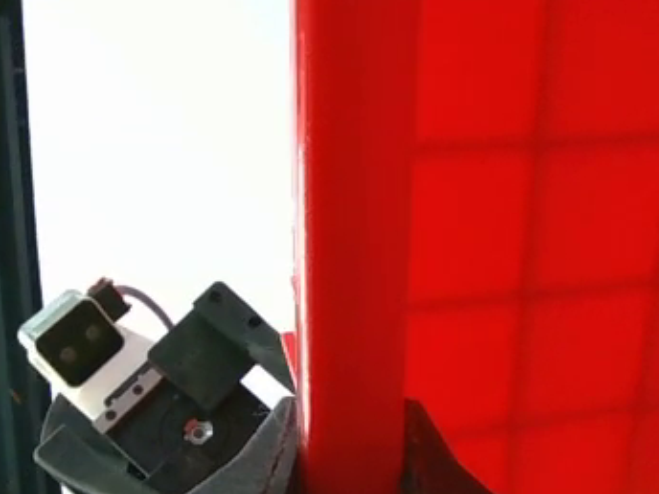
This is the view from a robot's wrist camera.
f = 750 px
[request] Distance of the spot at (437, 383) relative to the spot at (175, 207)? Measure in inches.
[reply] My estimate is 50.6 in.
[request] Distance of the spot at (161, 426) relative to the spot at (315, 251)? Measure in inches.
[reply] My estimate is 14.1 in.
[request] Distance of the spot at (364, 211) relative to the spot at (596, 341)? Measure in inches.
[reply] My estimate is 5.4 in.
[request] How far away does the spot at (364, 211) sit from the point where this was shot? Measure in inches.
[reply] I'd estimate 3.7 in.
